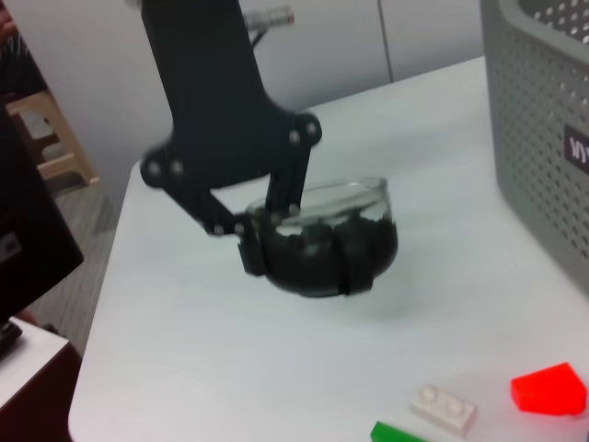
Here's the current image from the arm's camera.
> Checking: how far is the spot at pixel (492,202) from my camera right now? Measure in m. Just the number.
0.437
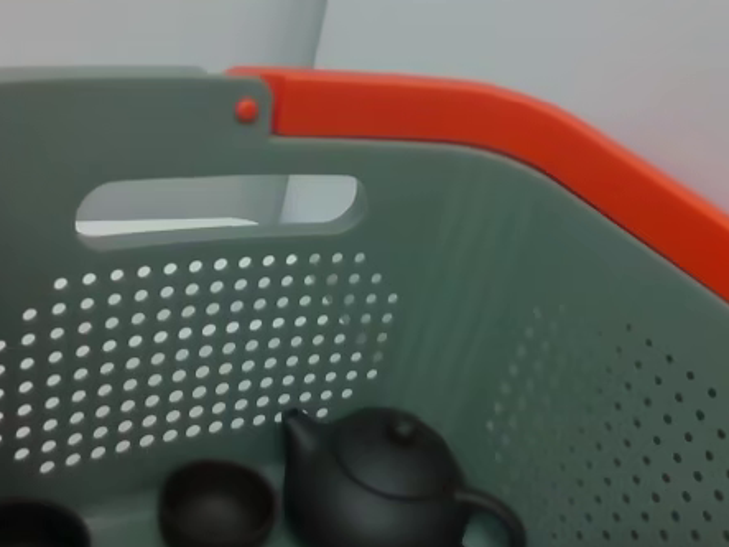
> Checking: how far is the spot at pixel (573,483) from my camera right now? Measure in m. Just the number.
0.414
